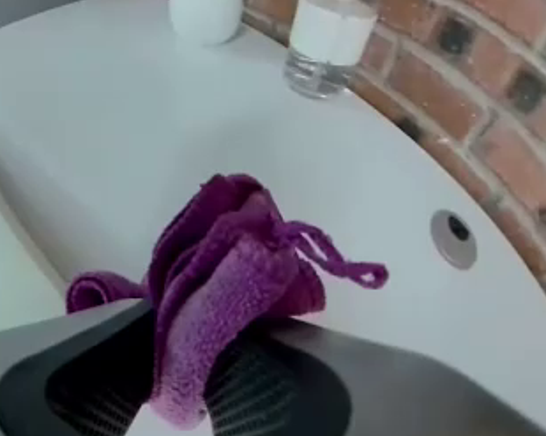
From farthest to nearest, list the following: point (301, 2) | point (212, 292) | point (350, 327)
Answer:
point (301, 2)
point (350, 327)
point (212, 292)

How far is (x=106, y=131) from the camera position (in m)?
0.213

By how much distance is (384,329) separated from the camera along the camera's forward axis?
0.201 meters

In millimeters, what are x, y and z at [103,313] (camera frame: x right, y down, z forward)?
(-57, 37, 81)

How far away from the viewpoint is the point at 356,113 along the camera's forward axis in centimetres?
31.0

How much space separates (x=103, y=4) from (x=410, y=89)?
1.855 feet

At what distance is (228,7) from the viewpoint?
273mm

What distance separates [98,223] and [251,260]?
154 mm

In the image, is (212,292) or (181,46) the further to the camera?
(181,46)

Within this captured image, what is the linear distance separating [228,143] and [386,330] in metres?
0.199

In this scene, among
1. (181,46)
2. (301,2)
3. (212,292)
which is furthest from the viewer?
(181,46)

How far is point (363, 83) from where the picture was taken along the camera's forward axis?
32.6 cm

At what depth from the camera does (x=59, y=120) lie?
0.203m

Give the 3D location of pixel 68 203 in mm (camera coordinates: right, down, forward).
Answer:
(-161, -6, 172)

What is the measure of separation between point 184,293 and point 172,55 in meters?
0.331

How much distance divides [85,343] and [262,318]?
0.056 m

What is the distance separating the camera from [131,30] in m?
0.311

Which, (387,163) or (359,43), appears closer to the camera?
(359,43)

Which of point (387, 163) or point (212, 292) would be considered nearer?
point (212, 292)

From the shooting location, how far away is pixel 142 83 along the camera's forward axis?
0.255 metres

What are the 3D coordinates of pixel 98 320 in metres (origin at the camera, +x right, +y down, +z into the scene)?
(-0.054, 0.036, 0.074)

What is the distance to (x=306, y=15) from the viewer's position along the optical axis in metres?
0.231

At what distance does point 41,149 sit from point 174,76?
0.176 meters
